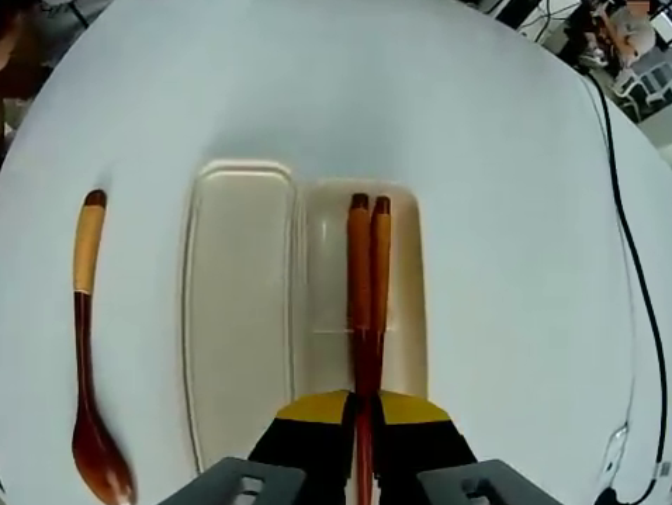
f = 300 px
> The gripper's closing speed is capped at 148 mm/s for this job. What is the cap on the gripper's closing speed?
The gripper's closing speed is capped at 148 mm/s.
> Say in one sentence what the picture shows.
A gripper is handling a pair of slim wooden utensils at an open pale case, with a wooden spoon lying nearby on a white table.
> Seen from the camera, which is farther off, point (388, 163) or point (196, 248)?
Probably point (388, 163).
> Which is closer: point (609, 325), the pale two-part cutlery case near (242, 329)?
the pale two-part cutlery case near (242, 329)
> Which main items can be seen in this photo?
Spoon, two wooden utensils, open case, gripper, table, cable
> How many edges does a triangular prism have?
Nine edges
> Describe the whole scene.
A gripper with yellow and black fingers is at two wooden utensils with wrapped handles, over an open pale case on a white table. A dark wooden spoon with a light wrapped handle lies to the left of the case. A black cable runs along the right side, and parts of a room show in the upper corners.
